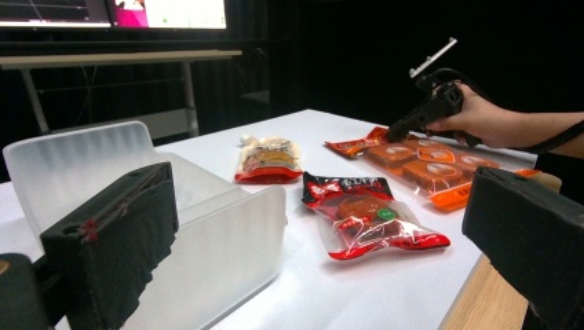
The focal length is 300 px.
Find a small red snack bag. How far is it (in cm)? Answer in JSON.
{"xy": [269, 167], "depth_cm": 40.5}
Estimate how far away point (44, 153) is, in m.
0.28
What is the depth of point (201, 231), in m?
0.16
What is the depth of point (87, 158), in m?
0.31
